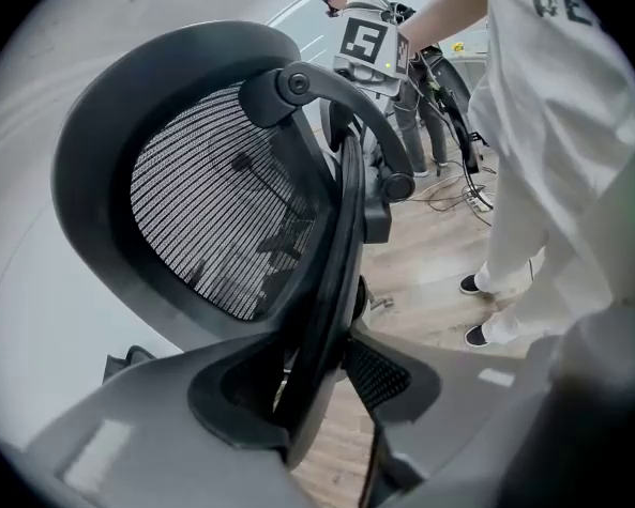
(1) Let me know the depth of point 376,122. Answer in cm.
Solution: approximately 19.2 centimeters
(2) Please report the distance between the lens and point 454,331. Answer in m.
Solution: approximately 0.589 meters
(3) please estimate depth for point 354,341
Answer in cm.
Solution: approximately 9.7 centimeters
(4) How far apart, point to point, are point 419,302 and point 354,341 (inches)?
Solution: approximately 34.6 inches
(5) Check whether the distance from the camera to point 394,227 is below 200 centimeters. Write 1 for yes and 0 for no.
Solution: 1
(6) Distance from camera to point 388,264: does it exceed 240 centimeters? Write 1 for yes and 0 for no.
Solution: 0
